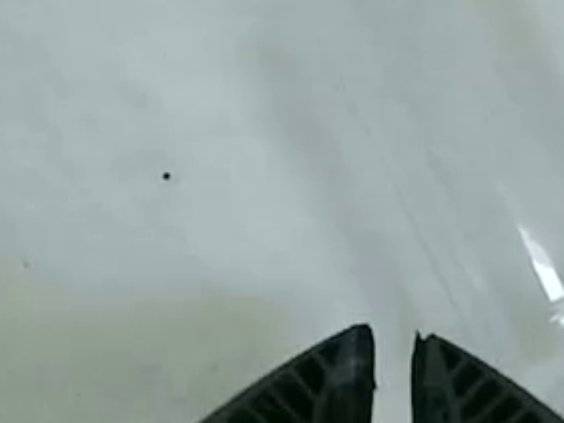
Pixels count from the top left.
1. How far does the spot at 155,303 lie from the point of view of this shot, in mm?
Approximately 159 mm
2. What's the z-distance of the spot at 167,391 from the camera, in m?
Approximately 0.159 m
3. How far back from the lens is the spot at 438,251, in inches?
Approximately 6.0 in
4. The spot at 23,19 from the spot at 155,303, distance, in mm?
Approximately 51 mm
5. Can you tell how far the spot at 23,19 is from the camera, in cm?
Approximately 16.0 cm
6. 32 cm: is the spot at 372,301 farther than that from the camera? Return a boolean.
False
